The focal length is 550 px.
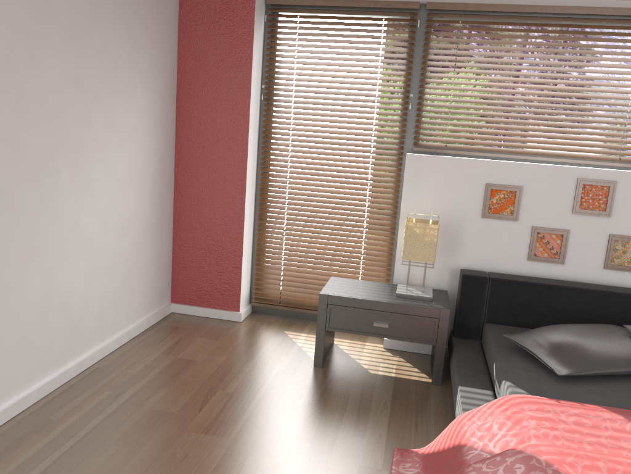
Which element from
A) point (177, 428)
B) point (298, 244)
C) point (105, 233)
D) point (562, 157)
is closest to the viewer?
point (177, 428)

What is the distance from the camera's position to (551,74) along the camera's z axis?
10.6 feet

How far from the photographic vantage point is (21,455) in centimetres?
206

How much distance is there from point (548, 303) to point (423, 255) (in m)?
0.74

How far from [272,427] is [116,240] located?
1.36 metres

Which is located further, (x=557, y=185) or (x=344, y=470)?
(x=557, y=185)

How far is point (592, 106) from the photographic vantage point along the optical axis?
127 inches

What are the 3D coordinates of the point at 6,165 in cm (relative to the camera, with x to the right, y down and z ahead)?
(-122, -28, 215)

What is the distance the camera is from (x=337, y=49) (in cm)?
351

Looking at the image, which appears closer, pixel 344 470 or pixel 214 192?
pixel 344 470

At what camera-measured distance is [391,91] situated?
3.42 metres

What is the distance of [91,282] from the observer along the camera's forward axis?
9.22 feet

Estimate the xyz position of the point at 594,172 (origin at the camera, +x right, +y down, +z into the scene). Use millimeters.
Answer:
(1539, -355, 3016)

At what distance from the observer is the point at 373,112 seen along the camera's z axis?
347cm

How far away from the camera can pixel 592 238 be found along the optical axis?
3.07 meters

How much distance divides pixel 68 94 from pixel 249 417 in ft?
5.49

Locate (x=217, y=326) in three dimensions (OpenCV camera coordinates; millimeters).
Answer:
(-641, 581, 3566)

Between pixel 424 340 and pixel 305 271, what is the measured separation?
1.09 metres

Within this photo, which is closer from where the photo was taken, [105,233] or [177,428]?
[177,428]

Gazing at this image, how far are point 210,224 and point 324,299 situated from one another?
1.07 meters

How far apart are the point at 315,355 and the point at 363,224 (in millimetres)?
992

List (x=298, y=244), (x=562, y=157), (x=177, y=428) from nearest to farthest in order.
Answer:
(x=177, y=428)
(x=562, y=157)
(x=298, y=244)

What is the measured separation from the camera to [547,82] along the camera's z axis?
3.24 metres
